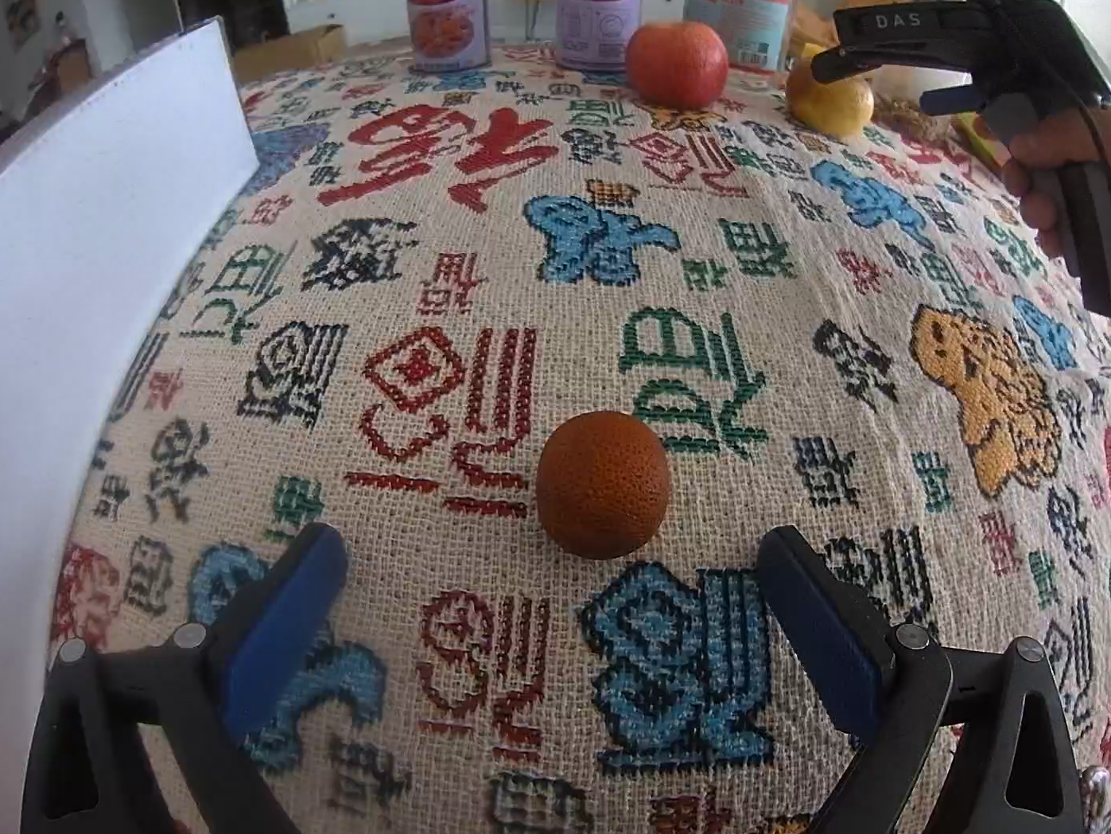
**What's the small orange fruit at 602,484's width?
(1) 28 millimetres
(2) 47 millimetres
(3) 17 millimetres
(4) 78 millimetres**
(1)

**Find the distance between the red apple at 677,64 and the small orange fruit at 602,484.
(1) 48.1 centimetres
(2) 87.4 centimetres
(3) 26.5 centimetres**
(3)

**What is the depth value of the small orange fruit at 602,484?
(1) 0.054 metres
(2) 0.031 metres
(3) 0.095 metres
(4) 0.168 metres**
(3)

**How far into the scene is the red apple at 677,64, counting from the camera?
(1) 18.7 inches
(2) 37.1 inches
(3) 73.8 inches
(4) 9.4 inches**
(4)

